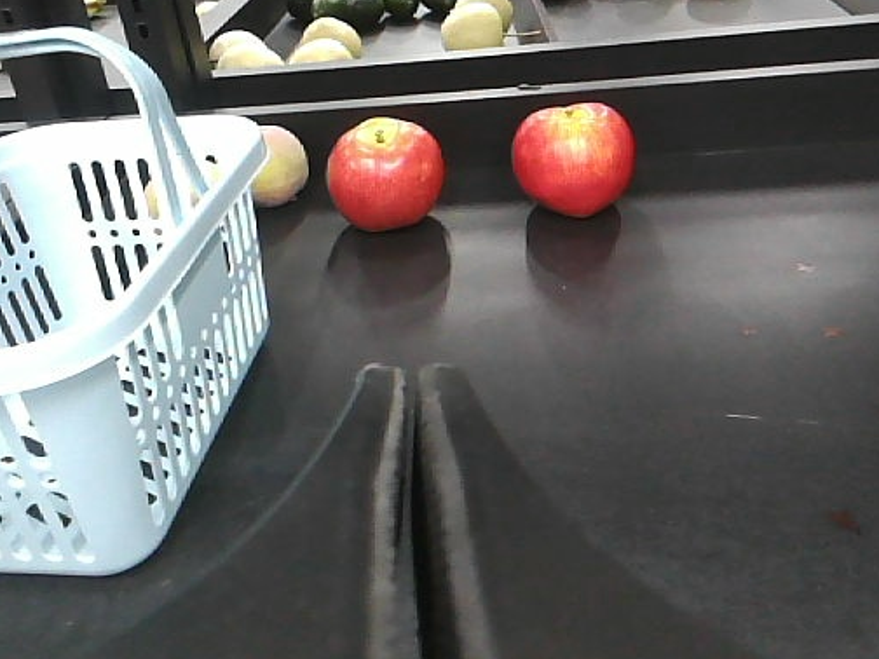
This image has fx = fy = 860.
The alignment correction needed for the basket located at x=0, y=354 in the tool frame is 0.16 metres left and 0.10 metres down.
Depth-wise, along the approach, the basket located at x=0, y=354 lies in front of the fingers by 0.20 metres.
